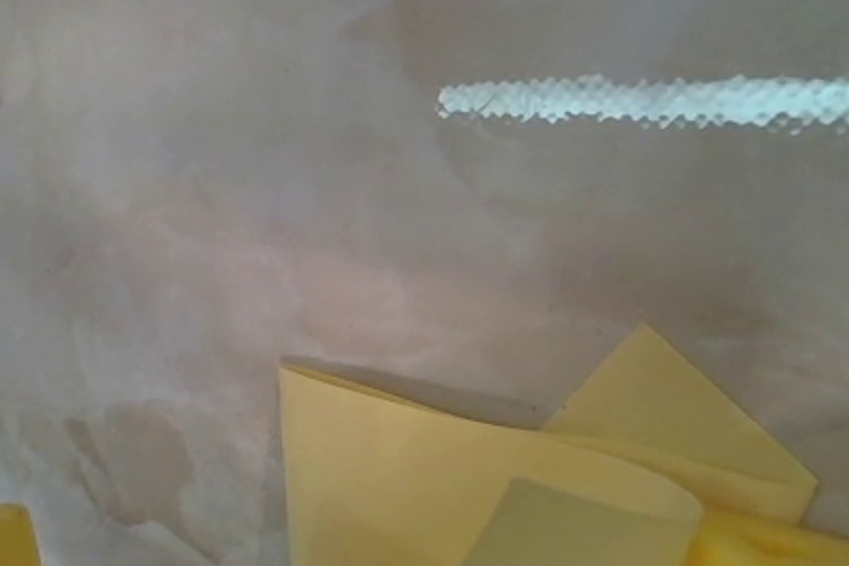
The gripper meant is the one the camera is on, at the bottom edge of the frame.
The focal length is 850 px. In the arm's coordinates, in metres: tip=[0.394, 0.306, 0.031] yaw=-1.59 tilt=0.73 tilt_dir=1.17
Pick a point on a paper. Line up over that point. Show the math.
Paper: at (449, 541)
Going straight down, the gripper lands at: (450, 472)
Offset right in the picture ≈ 0.000 m
Offset up in the picture ≈ -0.010 m
Picture right, in the arm's axes = (cos(yaw), sin(yaw)) = (cos(-1.59), sin(-1.59)) = (-0.019, -1.000)
Picture up, in the arm's axes = (-sin(yaw), cos(yaw)) = (1.000, -0.019)
Move = offset right · picture right + offset up · picture up = 0.000 · (-0.019, -1.000) + (-0.010) · (1.000, -0.019) = (-0.010, 0.000) m
New position = tip + move = (0.394, 0.306) + (-0.010, 0.000) = (0.384, 0.306) m
Distance to move = √((-0.010)² + 0.000²) = 0.010 m
Lined up before moving (within 0.02 m)? 0.010 < 0.02, so yes
